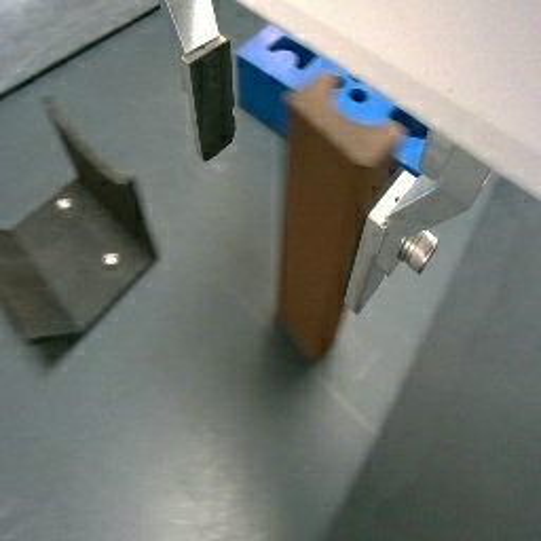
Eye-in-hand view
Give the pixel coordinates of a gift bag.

no gift bag visible

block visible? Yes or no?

yes

